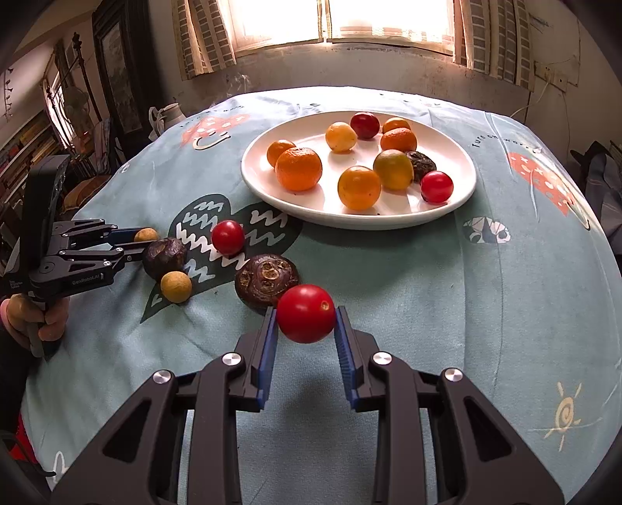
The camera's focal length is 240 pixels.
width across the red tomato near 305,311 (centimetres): 3
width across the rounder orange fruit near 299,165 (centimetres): 4
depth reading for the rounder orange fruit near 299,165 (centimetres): 21
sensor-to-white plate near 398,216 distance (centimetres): 15
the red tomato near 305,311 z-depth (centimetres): 11
